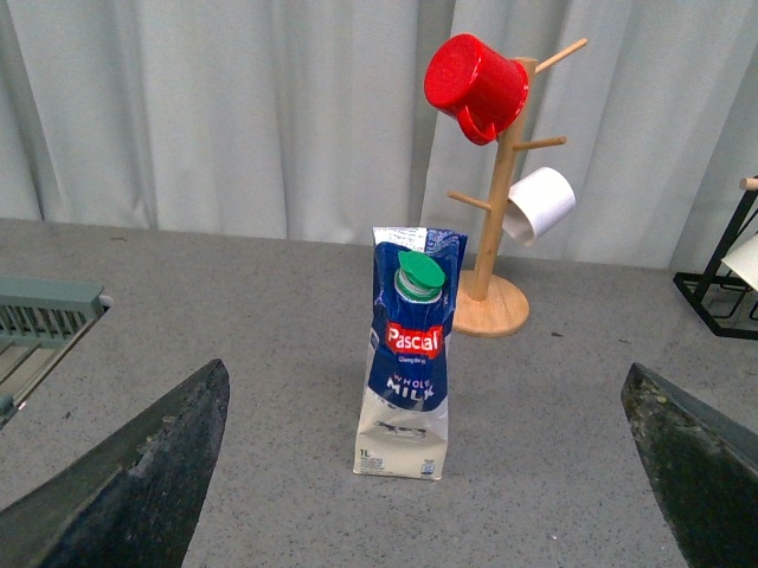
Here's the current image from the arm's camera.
The lateral shift required before the jaws line up with the red mug is 7.8 centimeters to the right.
To aim directly at the red mug, the end effector must shift, in its own camera frame, up.
The distance between the lens and the red mug is 40.0 centimeters.
